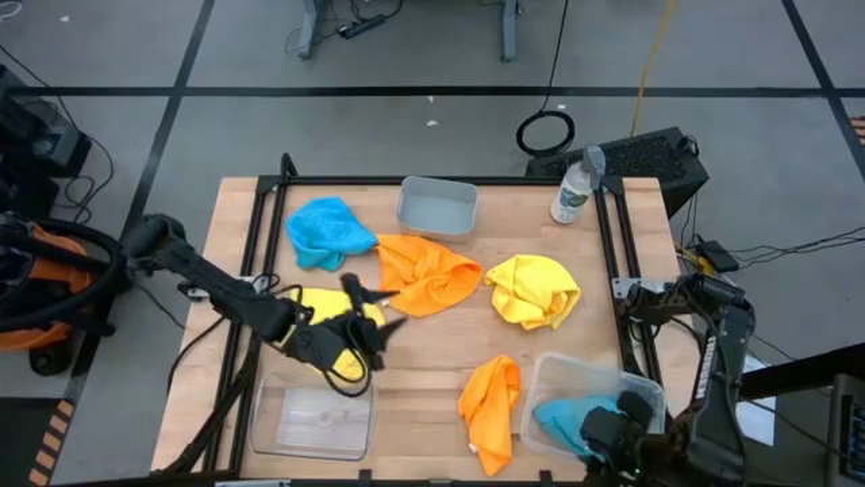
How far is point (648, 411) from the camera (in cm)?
68.0
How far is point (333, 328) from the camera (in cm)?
72.3
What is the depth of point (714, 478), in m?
0.487
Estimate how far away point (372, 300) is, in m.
0.754
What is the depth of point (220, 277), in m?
0.680
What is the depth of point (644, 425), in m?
0.672
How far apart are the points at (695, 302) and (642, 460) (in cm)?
23.5
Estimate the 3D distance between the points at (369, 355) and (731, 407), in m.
0.535
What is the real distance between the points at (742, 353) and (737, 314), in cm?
5.2
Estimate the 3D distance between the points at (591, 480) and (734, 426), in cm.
21.2
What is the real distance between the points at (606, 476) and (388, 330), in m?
0.416
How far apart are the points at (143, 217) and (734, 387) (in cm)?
88.7
